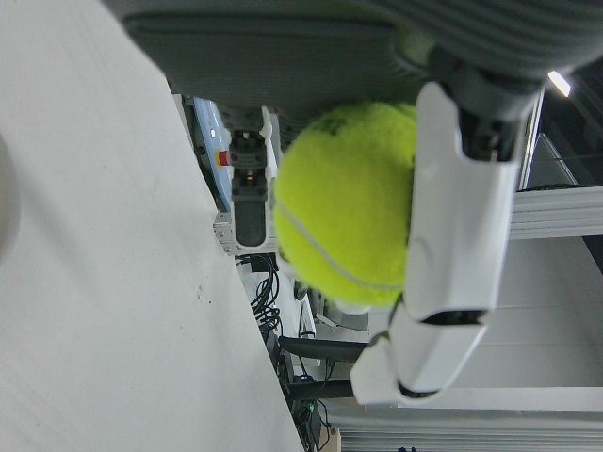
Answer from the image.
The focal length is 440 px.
**please estimate depth for the surface at x=169, y=318
Measure in inches.**
20.6

**What's the depth to the surface at x=20, y=323 in inches?**
12.2

**Give a pixel on the ball, and its distance along the optical axis in inches.**
x=349, y=201, 4.0 inches

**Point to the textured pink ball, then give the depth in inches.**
no textured pink ball visible

